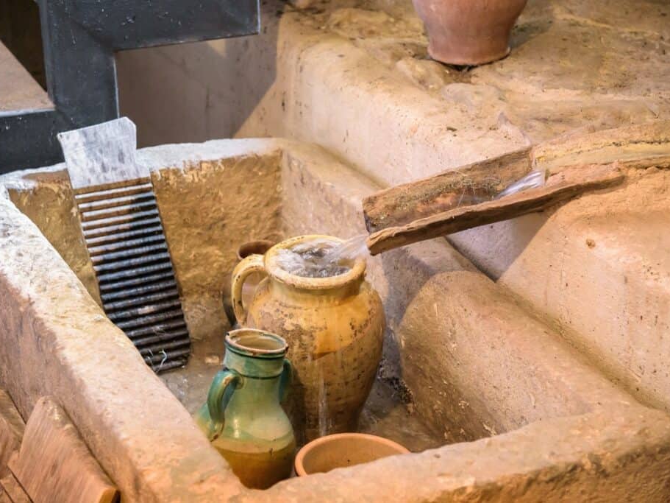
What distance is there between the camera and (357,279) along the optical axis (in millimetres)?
2654

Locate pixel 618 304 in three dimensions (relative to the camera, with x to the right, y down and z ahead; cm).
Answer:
(68, 13, 243)

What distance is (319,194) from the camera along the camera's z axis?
341cm

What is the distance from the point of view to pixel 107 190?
3.33 m

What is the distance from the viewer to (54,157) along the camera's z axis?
3763mm

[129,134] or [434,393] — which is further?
[129,134]

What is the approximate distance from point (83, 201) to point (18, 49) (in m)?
3.53

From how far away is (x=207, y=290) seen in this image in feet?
12.2

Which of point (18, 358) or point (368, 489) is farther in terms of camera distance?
point (18, 358)

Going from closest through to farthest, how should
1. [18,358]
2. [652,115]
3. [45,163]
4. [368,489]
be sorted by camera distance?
[368,489] < [18,358] < [652,115] < [45,163]

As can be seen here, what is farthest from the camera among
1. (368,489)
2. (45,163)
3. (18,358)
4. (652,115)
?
(45,163)

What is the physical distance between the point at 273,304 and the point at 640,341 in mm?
929

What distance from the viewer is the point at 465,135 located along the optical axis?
121 inches

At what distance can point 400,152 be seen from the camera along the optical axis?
3273 mm

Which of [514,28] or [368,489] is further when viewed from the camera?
[514,28]

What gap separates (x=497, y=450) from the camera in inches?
81.1

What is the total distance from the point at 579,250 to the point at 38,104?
214cm

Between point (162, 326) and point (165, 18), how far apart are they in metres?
1.15

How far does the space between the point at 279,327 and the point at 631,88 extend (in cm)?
150

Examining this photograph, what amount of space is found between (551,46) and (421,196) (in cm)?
126

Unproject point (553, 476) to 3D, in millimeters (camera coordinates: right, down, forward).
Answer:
(433, 445, 2018)

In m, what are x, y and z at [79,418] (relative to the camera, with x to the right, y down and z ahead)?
(-0.57, 0.37, 2.27)

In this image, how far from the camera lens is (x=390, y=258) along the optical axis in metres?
3.02
